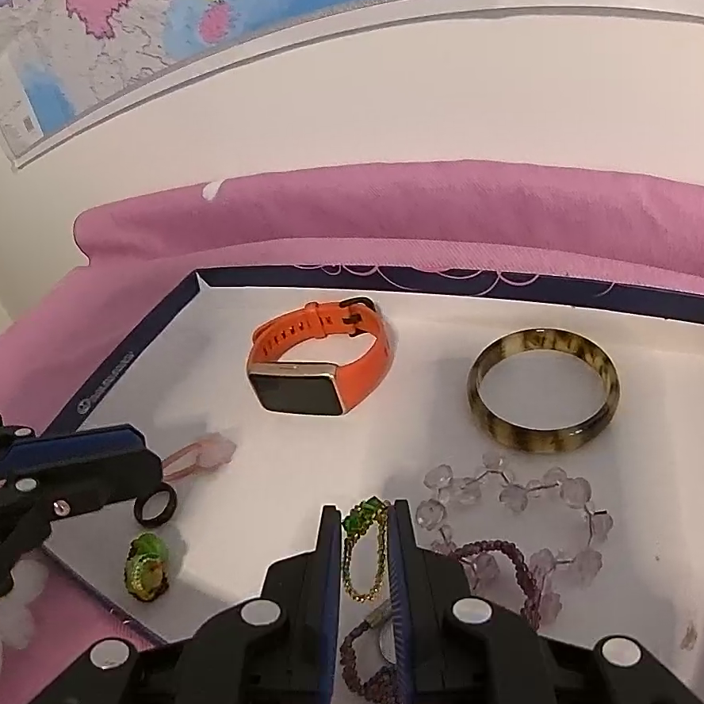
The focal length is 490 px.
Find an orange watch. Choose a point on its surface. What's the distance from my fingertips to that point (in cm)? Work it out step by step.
Where the fingertips would meet: pixel (365, 533), depth ≈ 12.9 cm
Orange watch: pixel (328, 390), depth ≈ 19.7 cm
Forward = object depth − fingertip depth = 19.7 − 12.9 = 6.8 cm
Right of the fingertips ≈ -1.4 cm
Down from the fingertips ≈ -4.0 cm
Distance = √(forward² + right² + down²) = √(6.8² + (-1.4)² + (-4.0)²) = 8.0 cm
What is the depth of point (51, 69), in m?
0.355
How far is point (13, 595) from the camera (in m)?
0.182
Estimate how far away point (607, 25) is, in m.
0.165
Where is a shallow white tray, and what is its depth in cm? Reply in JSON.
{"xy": [676, 465], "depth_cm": 14.7}
